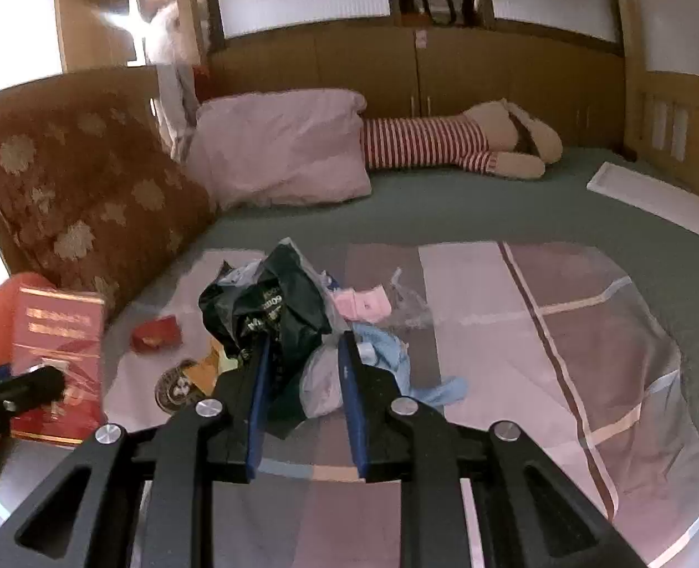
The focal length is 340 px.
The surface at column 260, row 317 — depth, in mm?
The surface at column 260, row 317 sits about 114mm away.
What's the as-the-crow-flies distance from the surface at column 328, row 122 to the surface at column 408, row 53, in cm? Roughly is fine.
About 54cm, straight-line.
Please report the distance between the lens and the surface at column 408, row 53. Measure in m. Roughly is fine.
Roughly 1.05m from the viewpoint.
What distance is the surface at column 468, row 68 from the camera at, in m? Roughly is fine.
It's about 1.06m away.
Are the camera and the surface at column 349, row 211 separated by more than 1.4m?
No.
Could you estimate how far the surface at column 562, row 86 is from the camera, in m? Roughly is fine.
It's about 1.04m away.
